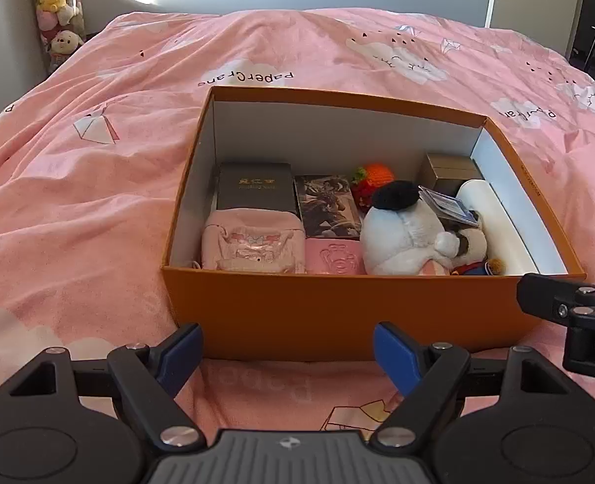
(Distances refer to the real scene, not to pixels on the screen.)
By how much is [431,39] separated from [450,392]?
106.4cm

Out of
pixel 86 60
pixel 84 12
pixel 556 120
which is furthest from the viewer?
pixel 84 12

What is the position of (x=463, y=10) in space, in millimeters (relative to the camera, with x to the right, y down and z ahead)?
(957, -1325, 1656)

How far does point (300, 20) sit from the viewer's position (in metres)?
0.661

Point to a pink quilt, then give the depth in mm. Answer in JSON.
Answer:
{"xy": [40, 218], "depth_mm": 236}

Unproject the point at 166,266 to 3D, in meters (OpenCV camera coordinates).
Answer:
(-0.070, 0.013, 0.189)

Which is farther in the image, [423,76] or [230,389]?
[423,76]

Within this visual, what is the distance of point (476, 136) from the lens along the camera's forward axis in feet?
1.184

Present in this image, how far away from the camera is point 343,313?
8.55 inches

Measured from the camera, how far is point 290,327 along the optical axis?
0.748ft

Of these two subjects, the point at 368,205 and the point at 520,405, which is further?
the point at 368,205

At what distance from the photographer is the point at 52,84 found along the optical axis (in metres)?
0.574

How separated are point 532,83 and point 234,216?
0.831 meters

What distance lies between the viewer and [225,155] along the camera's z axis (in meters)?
0.374

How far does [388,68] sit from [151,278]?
59.5 cm

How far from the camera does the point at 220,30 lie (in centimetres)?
63.4

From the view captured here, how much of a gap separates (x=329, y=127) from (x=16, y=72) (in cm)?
180.1

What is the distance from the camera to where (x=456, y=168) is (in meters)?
0.362
